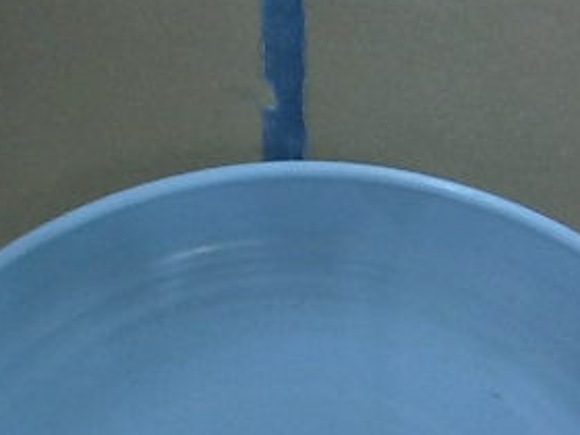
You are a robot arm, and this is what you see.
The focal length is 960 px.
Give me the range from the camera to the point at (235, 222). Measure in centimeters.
18.5
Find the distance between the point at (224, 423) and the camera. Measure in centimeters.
19.3
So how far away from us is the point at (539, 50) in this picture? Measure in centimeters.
21.7
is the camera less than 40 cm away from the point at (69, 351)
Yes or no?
yes
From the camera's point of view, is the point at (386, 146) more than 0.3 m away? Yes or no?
no
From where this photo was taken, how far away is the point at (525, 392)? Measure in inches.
7.7
